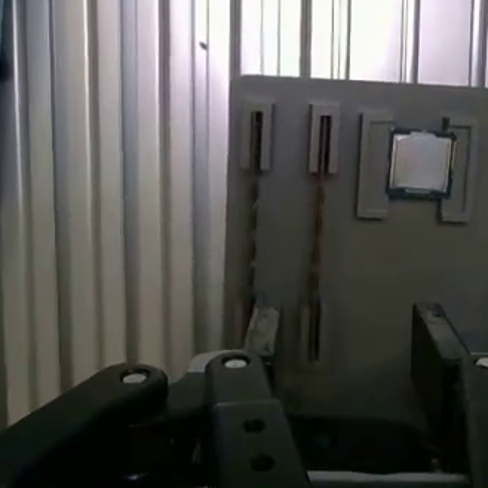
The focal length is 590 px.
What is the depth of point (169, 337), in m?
0.345
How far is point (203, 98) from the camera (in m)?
0.333
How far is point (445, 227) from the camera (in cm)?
33.6
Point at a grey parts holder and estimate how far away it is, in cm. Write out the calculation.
Location: (331, 244)
Edges: (397, 408), (415, 85)
Size in pixels = √((415 − 397)² + (408 − 85)²) = 324 px
Real size ≈ 19.0 cm
Distance = focal length × real size ÷ size in pixels = 590 × 19.0 ÷ 324 = 34.6 cm
